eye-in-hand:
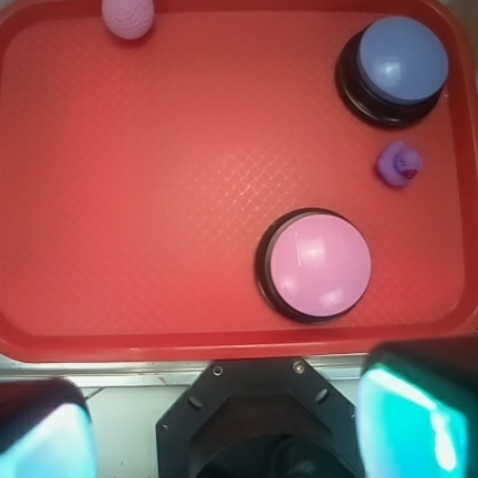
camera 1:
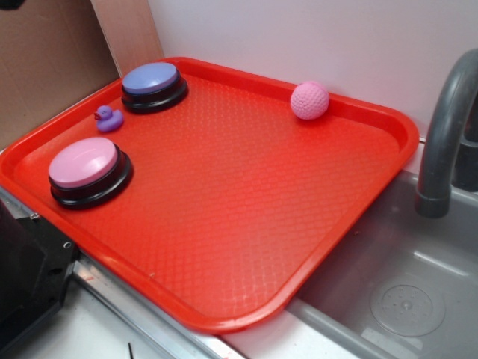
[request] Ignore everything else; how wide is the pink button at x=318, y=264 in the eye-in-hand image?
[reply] 7.1 centimeters.
